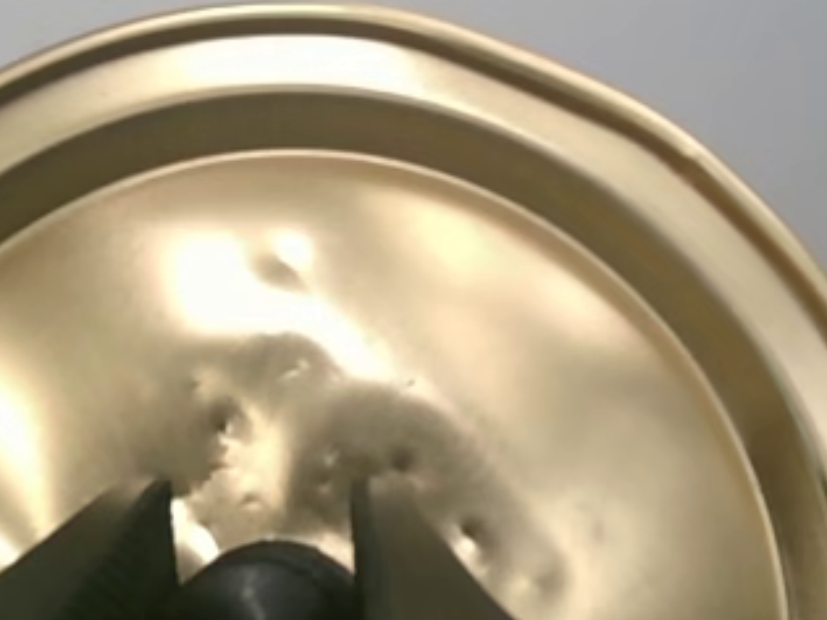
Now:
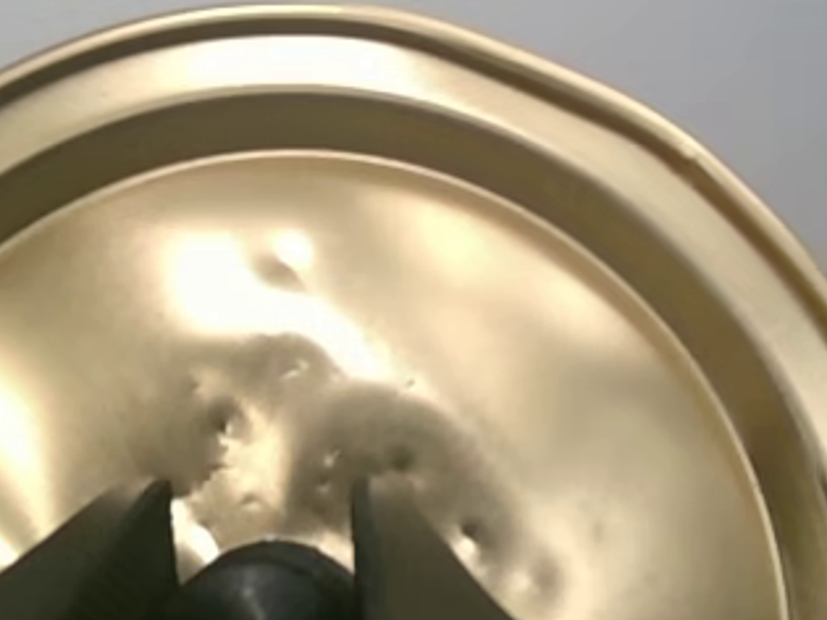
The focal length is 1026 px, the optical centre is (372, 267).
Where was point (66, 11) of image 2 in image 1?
[63, 12]
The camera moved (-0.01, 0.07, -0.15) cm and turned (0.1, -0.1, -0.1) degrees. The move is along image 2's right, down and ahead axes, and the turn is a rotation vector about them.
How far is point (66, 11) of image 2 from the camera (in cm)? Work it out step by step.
In image 1: (63, 12)
Lens distortion: small
Corrected for the turn = (63, 12) rotated by (-0.1, 0.1, 0.1) degrees = (66, 13)
Parallax in y = 13 − 11 = 2 px, too small to triangulate
Estimated depth ≈ 38.9 cm
